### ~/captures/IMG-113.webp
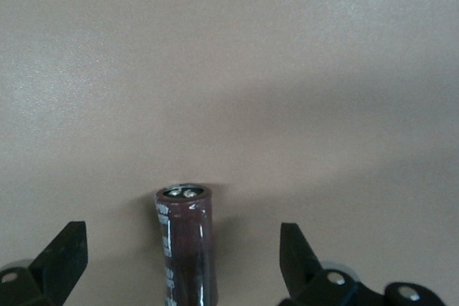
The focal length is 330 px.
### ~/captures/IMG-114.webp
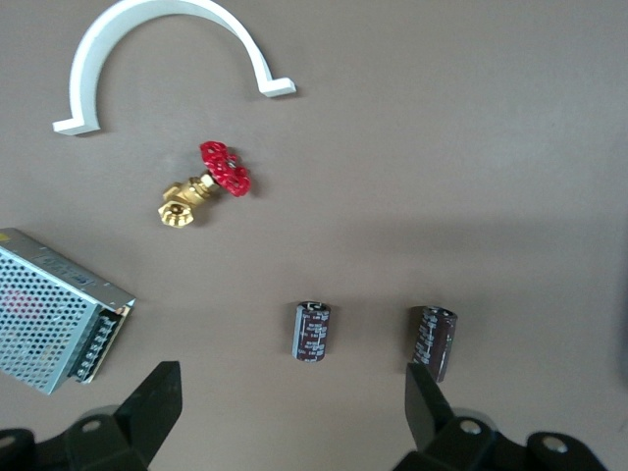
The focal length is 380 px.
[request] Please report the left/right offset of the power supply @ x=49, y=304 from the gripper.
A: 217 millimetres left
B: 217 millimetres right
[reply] A: 217 millimetres left
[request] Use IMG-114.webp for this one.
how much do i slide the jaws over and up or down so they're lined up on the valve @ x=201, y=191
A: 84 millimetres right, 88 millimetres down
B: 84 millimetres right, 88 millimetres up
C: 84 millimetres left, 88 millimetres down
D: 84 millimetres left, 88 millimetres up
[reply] D: 84 millimetres left, 88 millimetres up
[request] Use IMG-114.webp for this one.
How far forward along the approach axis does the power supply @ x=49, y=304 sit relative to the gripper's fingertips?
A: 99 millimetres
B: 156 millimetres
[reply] B: 156 millimetres
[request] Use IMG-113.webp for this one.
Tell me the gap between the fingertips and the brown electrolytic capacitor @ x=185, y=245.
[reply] 5 millimetres
